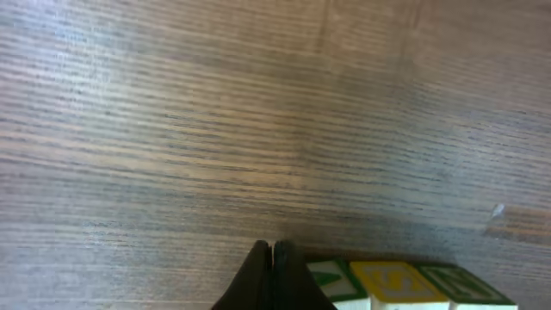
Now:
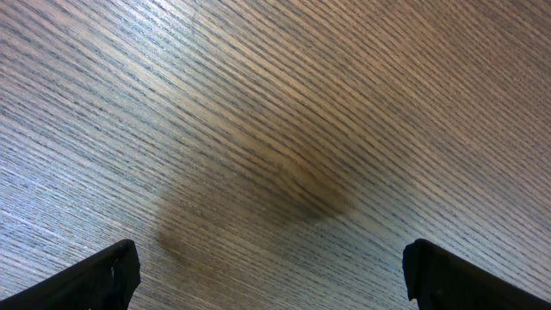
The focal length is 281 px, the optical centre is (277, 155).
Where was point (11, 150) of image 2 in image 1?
out of view
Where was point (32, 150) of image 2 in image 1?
out of view
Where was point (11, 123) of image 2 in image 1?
out of view
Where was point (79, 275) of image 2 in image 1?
on the gripper
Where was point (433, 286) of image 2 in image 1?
on the gripper
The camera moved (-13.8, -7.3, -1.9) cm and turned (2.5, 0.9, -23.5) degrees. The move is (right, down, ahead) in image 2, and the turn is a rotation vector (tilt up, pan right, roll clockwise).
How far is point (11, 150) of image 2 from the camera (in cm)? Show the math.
In image 1: out of view, so can't triangulate
Estimated depth ≈ 10.1 cm
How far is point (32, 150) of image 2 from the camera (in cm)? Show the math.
In image 1: out of view, so can't triangulate
Estimated depth ≈ 10.1 cm
